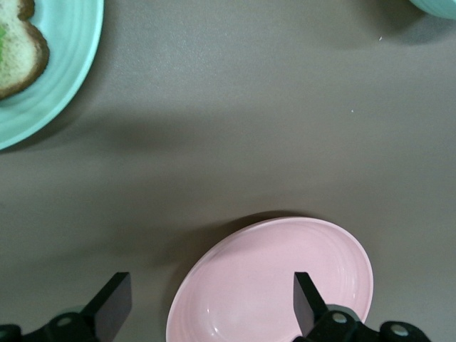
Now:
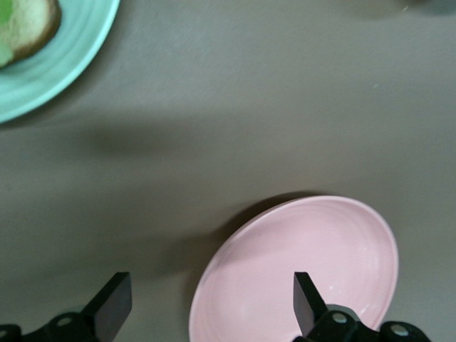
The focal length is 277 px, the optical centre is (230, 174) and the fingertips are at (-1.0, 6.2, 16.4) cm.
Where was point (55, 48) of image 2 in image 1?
[43, 83]
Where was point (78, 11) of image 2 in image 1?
[64, 48]
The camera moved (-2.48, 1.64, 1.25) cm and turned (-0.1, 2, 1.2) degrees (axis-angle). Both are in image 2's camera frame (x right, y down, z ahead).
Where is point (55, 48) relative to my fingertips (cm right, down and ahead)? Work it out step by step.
Match in image 1: (43, 83)
Lens distortion: small
Without the rotation = (43, 83) rotated by (0.1, -2, -1.2) degrees = (27, 84)
Shift in y = 84 - 48 = 36 px
Pixels from centre = 84 - 174 = -90 px
Depth = (focal length * move down - pixels from centre * move ahead) / shift = (277 * 1.64 - (-90) * 1.25) / 36 = (454.28 - (-112.5)) / 36 = 566.78 / 36 = 15.7 cm
Right of the camera = (x - centre x) * depth / focal length = (55 - 230) * 15.7 / 277 = -9.9 cm
Down from the camera = (y - centre y) * depth / focal length = (48 - 174) * 15.7 / 277 = -7.1 cm
Offset = (right, down, depth) - fingertips = (-9.9, -7.1, 15.7) - (-1.0, 6.2, 16.4) = (-8.9, -13.3, -0.7) cm
If I closed now, would that point be between the fingertips? no
